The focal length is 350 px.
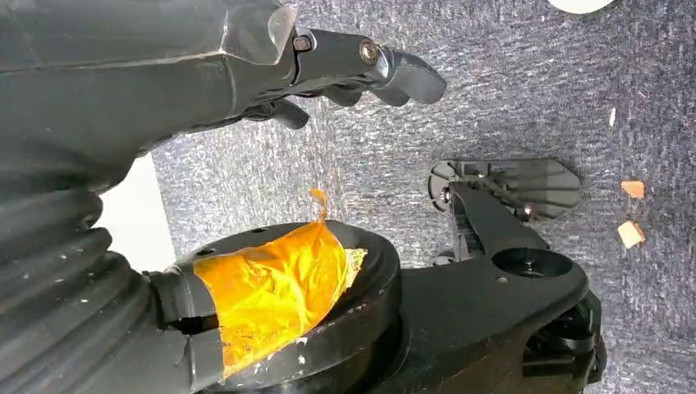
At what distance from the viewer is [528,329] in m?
0.162

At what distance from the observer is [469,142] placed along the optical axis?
51.8 centimetres

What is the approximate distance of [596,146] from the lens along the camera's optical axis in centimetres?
43.6

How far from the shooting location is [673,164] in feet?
1.316

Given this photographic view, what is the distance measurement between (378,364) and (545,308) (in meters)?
0.092

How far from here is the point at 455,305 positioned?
0.175 metres

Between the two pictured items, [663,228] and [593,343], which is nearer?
[593,343]

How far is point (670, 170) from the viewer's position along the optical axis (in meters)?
0.403

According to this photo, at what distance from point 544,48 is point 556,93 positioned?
0.196 feet

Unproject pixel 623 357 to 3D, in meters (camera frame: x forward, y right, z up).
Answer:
(0.464, 0.359, -0.212)

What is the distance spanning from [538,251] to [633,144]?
296mm

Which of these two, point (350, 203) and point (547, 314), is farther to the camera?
point (350, 203)

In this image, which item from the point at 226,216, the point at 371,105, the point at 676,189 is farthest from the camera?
the point at 226,216

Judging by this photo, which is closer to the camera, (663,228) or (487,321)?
(487,321)

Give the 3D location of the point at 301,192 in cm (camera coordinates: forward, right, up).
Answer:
(71.5, -10.6, 1.3)

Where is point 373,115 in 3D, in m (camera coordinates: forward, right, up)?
(0.594, 0.032, 0.141)

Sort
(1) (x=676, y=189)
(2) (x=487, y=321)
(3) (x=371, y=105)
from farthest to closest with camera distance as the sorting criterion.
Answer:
(3) (x=371, y=105) > (1) (x=676, y=189) > (2) (x=487, y=321)

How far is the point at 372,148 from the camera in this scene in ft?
1.992

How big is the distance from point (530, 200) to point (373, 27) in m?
0.359

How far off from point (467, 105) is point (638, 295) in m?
0.334

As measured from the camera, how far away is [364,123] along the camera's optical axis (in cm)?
60.5

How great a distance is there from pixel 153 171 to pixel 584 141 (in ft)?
3.407

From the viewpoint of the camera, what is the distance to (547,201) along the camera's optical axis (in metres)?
0.472
